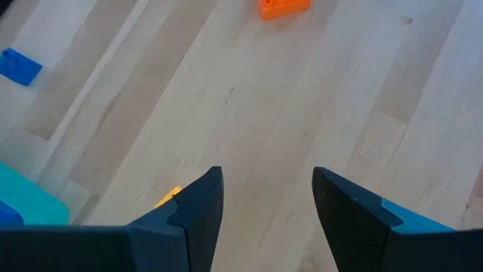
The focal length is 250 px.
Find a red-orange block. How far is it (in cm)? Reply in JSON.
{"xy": [274, 10], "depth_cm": 30.4}
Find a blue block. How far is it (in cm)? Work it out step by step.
Pixel: (20, 69)
Opposite edges: (11, 80), (24, 56)
Span in pixels = sqrt((24 - 11)^2 + (80 - 56)^2) = 27 px
Actual span ≈ 3.2 cm
Depth = focal length * actual span / span in pixels = 250 * 3.2 / 27 = 29.6 cm
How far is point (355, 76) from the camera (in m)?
0.30
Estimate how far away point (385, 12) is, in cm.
31.7
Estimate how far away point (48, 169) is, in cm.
28.9
